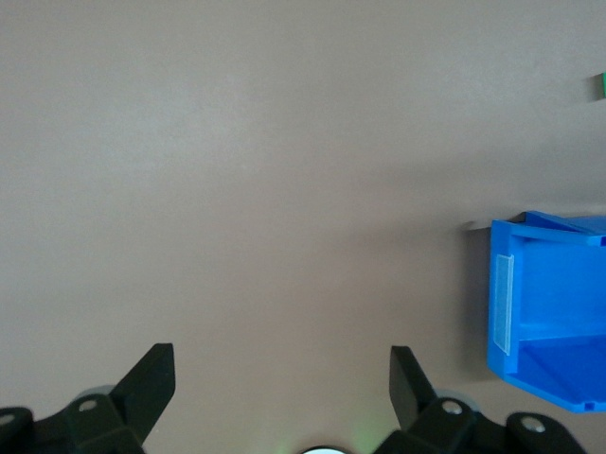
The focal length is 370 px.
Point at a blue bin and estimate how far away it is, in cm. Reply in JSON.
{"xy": [547, 259], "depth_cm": 57.8}
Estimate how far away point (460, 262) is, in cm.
58.4
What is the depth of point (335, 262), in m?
0.589
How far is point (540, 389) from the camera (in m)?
0.515
